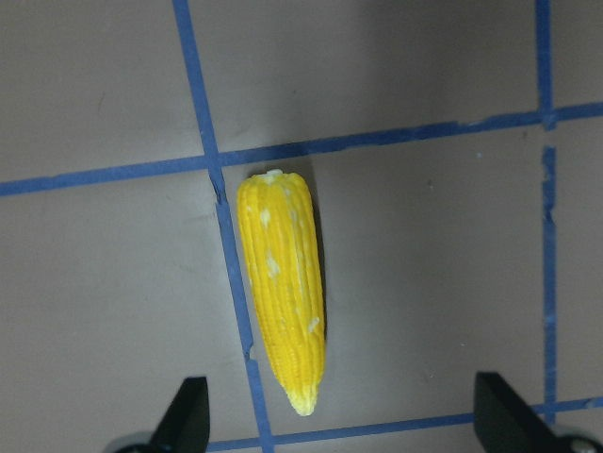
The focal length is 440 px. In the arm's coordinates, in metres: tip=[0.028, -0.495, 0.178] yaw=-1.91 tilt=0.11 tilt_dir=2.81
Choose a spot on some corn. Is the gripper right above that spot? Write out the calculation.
Corn: at (277, 228)
Going straight down, the gripper lands at: (321, 253)
Gap right in the picture ≈ -0.030 m
Gap up in the picture ≈ 0.030 m
Picture right, in the arm's axes = (cos(yaw), sin(yaw)) = (cos(-1.91), sin(-1.91)) = (-0.333, -0.943)
Picture up, in the arm's axes = (-sin(yaw), cos(yaw)) = (0.943, -0.333)
Move = gap right × picture right + gap up × picture up = -0.030 × (-0.333, -0.943) + 0.030 × (0.943, -0.333) = (0.038, 0.018) m
New position = tip + move = (0.028, -0.495) + (0.038, 0.018) = (0.066, -0.477) m
Distance to move = √(0.038² + 0.018²) = 0.042 m
Lined up (within 0.02 m)? 0.042 ≥ 0.02, so no
